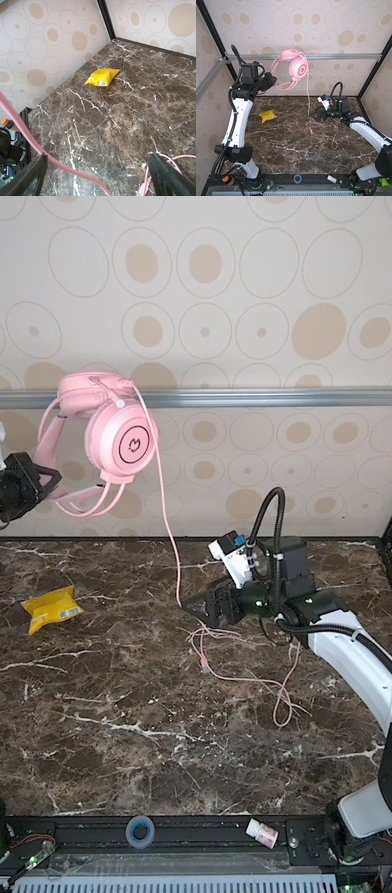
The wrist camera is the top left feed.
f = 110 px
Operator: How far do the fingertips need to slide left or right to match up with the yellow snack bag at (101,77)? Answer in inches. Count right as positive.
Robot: +0.8
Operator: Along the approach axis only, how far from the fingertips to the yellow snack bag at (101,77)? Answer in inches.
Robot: 15.3
